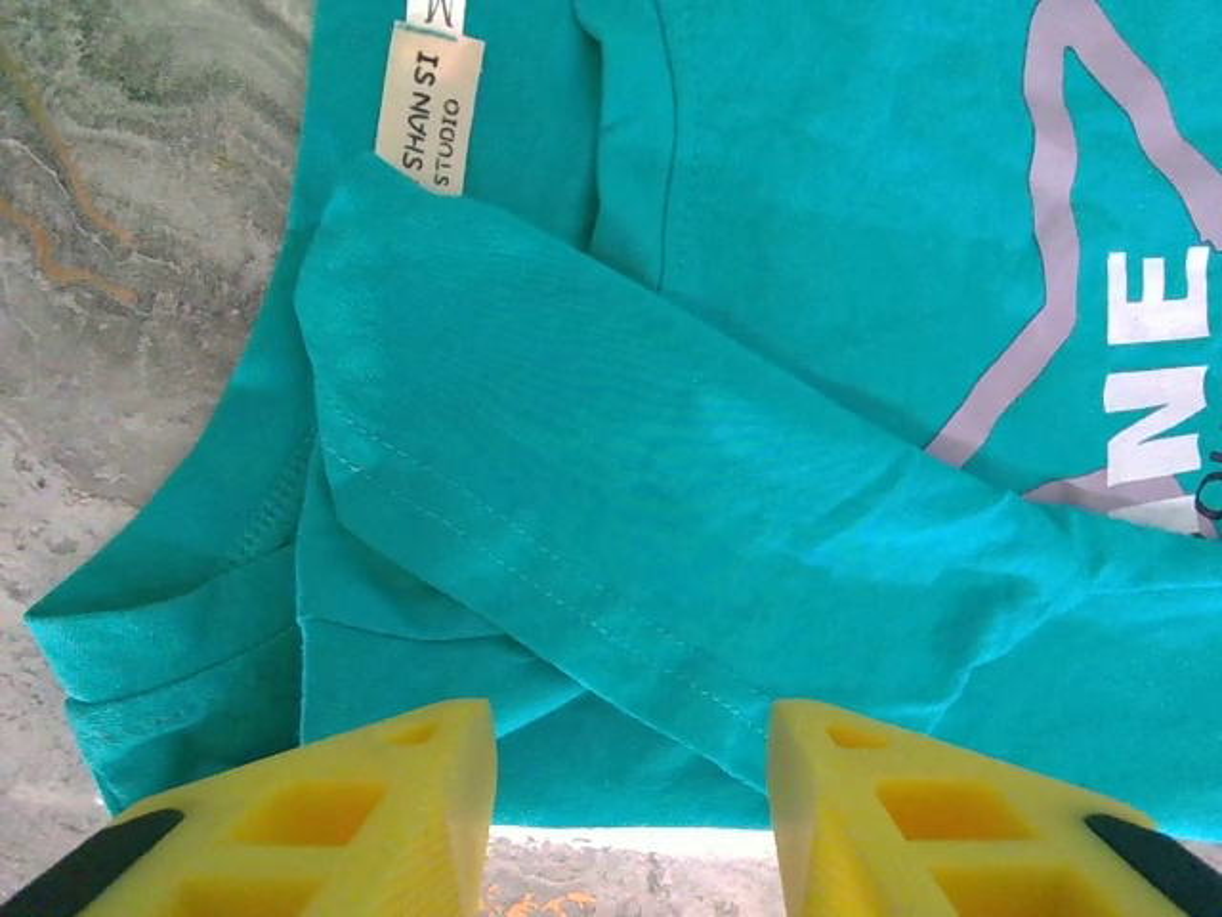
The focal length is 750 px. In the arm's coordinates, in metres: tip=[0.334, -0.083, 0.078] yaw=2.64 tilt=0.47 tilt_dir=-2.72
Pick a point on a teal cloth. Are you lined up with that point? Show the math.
Teal cloth: pixel (634, 444)
Spot straight below the gripper: (557, 635)
Gap right in the image ≈ 0.015 m
Gap up in the image ≈ 0.035 m
Image right, in the arm's axes = (cos(yaw), sin(yaw)) = (cos(2.64), sin(2.64)) = (-0.877, 0.481)
Image up, in the arm's axes = (-sin(yaw), cos(yaw)) = (-0.481, -0.877)
Move = gap right × image right + gap up × image up = 0.015 × (-0.877, 0.481) + 0.035 × (-0.481, -0.877) = (-0.030, -0.023) m
New position = tip + move = (0.334, -0.083) + (-0.030, -0.023) = (0.304, -0.106) m
Length of the move = √((-0.030)² + (-0.023)²) = 0.038 m
Lined up (within 0.02 m)? 0.038 ≥ 0.02, so no
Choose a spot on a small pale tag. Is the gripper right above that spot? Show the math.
Small pale tag: pixel (430, 86)
Spot straight below the gripper: (557, 635)
Gap right in the image ≈ -0.020 m
Gap up in the image ≈ 0.099 m
Image right, in the arm's axes = (cos(yaw), sin(yaw)) = (cos(2.64), sin(2.64)) = (-0.877, 0.481)
Image up, in the arm's axes = (-sin(yaw), cos(yaw)) = (-0.481, -0.877)
Move = gap right × image right + gap up × image up = -0.020 × (-0.877, 0.481) + 0.099 × (-0.481, -0.877) = (-0.030, -0.096) m
New position = tip + move = (0.334, -0.083) + (-0.030, -0.096) = (0.304, -0.179) m
Length of the move = √((-0.030)² + (-0.096)²) = 0.101 m
Lined up (within 0.02 m)? 0.101 ≥ 0.02, so no
